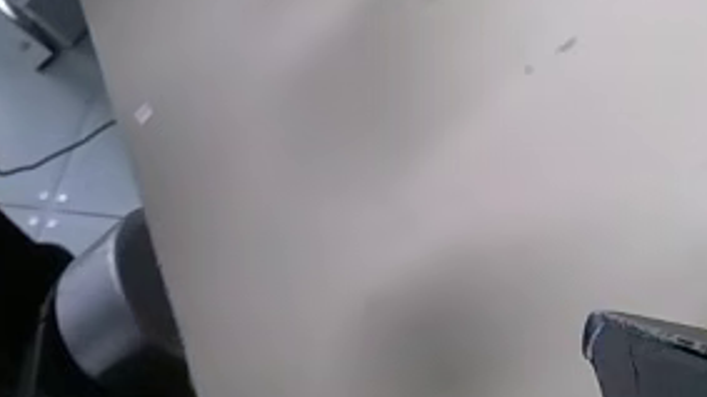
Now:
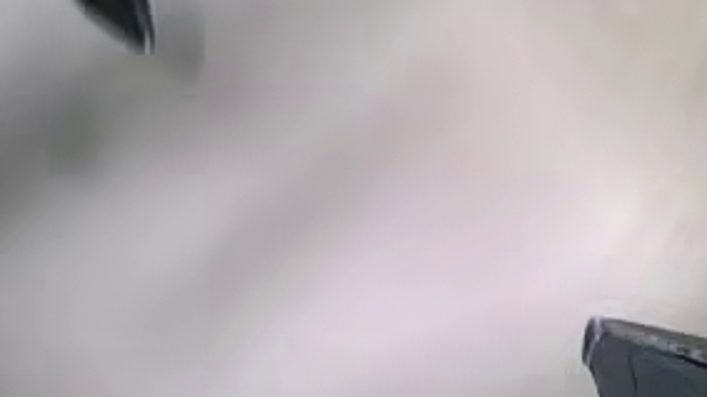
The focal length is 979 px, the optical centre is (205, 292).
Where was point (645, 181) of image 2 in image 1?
out of view
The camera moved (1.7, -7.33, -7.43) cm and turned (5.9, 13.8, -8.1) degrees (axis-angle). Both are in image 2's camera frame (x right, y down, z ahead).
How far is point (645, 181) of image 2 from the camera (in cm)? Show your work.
In image 1: out of view, so can't triangulate
Estimated depth ≈ 25.7 cm
